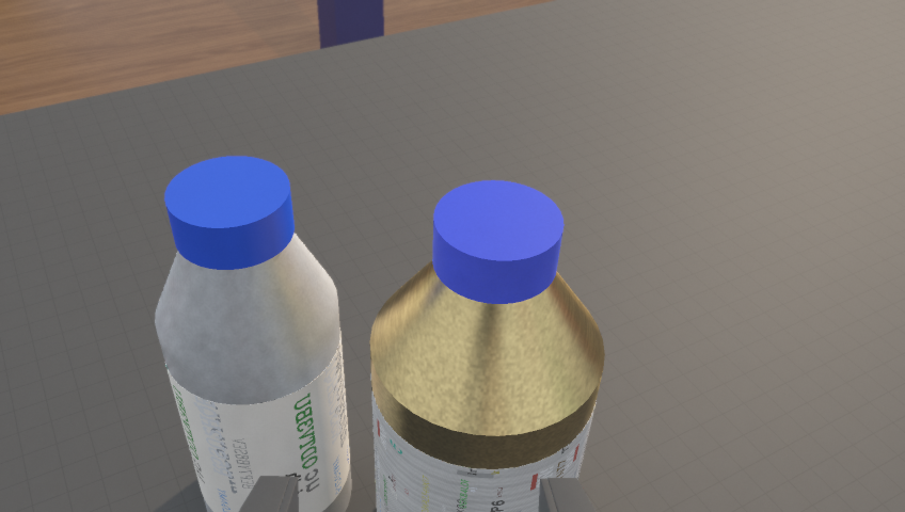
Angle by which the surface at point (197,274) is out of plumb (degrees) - 25°
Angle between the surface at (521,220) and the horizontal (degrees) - 0°
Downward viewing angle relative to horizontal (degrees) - 41°
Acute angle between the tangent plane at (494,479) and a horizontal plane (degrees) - 90°
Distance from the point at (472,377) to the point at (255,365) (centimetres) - 5.8 cm
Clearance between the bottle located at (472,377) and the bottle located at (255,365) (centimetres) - 1.2 cm
